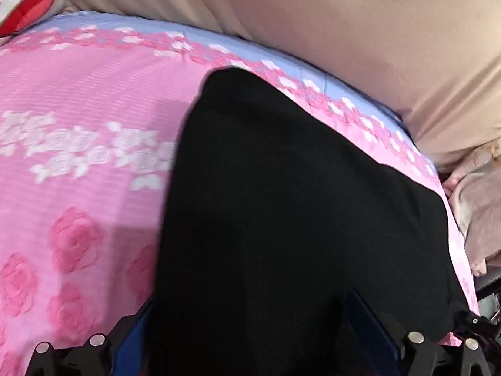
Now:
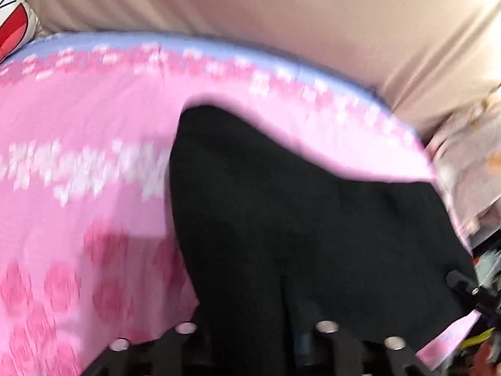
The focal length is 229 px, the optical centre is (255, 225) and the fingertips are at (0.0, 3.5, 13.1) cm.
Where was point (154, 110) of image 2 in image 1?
[166, 95]
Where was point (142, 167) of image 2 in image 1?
[139, 151]
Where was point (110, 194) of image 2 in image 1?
[95, 177]
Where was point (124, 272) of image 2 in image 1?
[98, 264]
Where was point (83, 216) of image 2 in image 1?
[59, 198]
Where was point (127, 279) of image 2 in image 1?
[100, 273]
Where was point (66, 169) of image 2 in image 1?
[53, 143]
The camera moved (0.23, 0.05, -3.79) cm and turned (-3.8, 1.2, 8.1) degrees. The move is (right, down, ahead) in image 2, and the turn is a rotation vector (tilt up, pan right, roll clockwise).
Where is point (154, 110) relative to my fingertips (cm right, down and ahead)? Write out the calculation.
Same point in image 1: (166, 95)
Lens distortion: large, but it has little effect on this depth
Corrected for the turn = (166, 95) rotated by (3.8, -1.2, -8.1) degrees = (137, 88)
Shift in y = 88 - 110 = -22 px
Pixels from centre = 88 - 225 = -137 px
Depth = (focal length * move down - pixels from centre * move ahead) / shift = (229 * 0.05 - (-137) * (-3.79)) / (-22) = (11.45 - 519.23) / (-22) = -507.78 / (-22) = 23.1 cm
Right of the camera ≈ -12.2 cm
Down from the camera ≈ -13.8 cm
Offset = (right, down, depth) - fingertips = (-12.2, -13.8, 23.1) - (0.0, 3.5, 13.1) = (-12.2, -17.3, 10.0) cm
Between the fingers? no
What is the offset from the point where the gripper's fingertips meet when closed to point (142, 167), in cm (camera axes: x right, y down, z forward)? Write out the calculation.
Same point in image 1: (139, 151)
Lens distortion: too large to triangulate
Estimated depth ≈ 18.8 cm
Right of the camera ≈ -10.4 cm
Down from the camera ≈ -5.4 cm
Offset = (right, down, depth) - fingertips = (-10.4, -5.4, 18.8) - (0.0, 3.5, 13.1) = (-10.4, -8.9, 5.7) cm
Between the fingers? no
